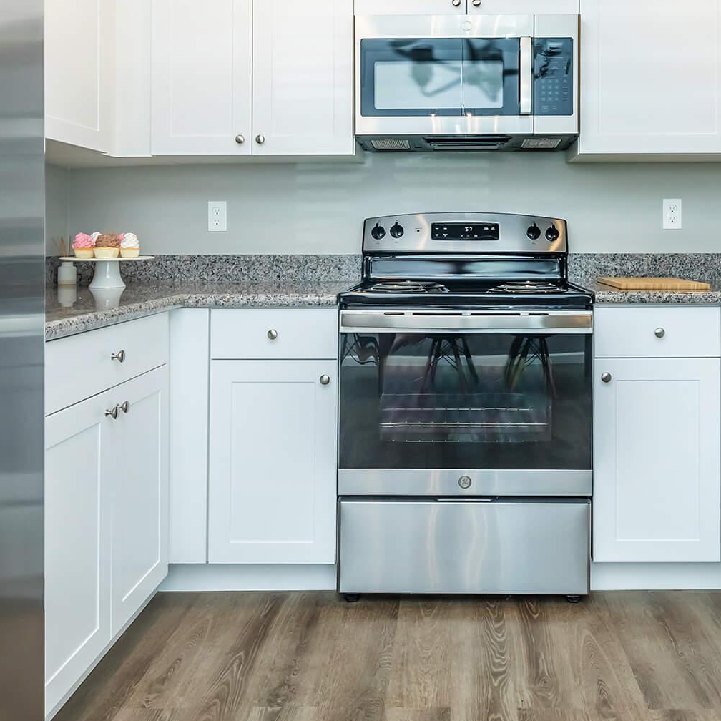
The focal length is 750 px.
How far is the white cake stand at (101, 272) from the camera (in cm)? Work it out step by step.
Endpoints: (57, 260), (156, 260)
Actual size ~ 30.6 cm
Apparent size = 156 - 57 = 99 px
Depth = focal length * actual size / apparent size = 750 * 30.6 / 99 = 231.8 cm
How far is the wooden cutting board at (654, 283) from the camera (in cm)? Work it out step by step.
Endpoints: (599, 284), (710, 284)
Actual size ~ 36.3 cm
Apparent size = 710 - 599 = 111 px
Depth = focal length * actual size / apparent size = 750 * 36.3 / 111 = 245.3 cm
